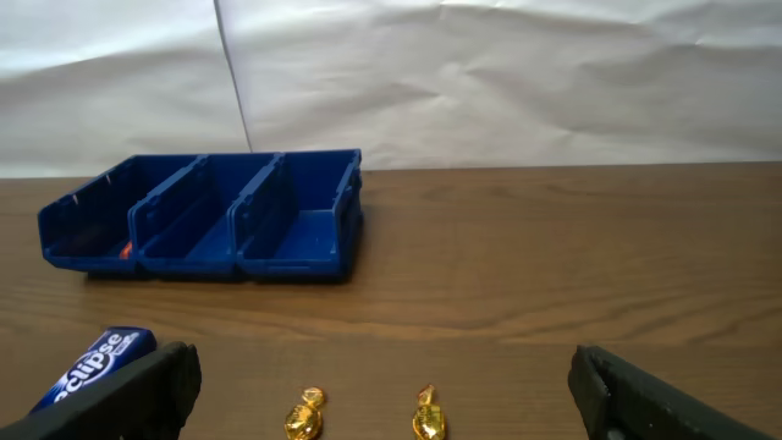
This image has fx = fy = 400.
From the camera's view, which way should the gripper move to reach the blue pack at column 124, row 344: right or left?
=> left
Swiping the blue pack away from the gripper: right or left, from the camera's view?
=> left
